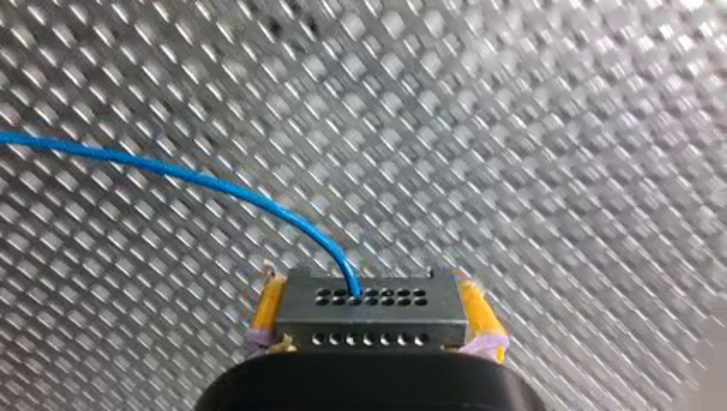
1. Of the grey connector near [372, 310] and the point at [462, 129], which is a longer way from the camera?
the point at [462, 129]
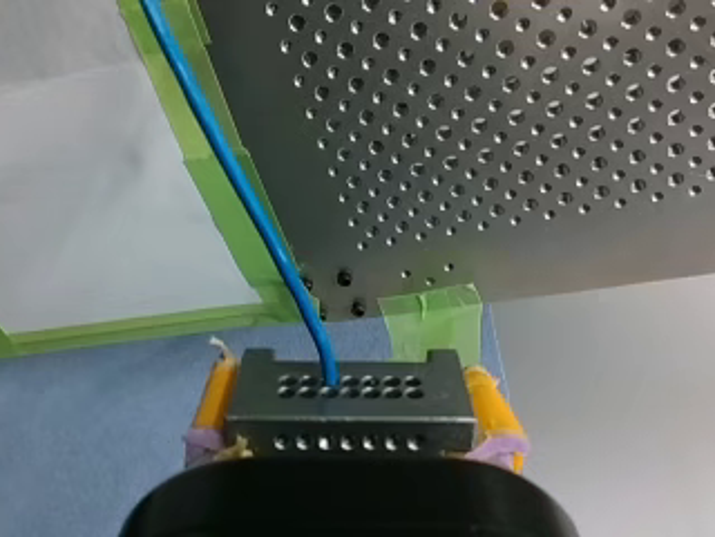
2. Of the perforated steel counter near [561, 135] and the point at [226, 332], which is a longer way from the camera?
the point at [226, 332]
